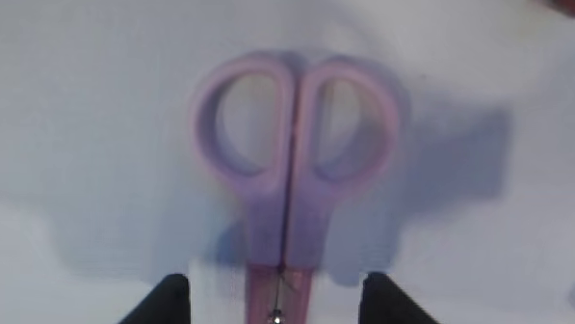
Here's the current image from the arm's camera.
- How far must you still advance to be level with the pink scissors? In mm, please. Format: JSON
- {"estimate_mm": 12}
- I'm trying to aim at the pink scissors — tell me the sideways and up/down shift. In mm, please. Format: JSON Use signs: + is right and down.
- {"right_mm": 3, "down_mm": -24}
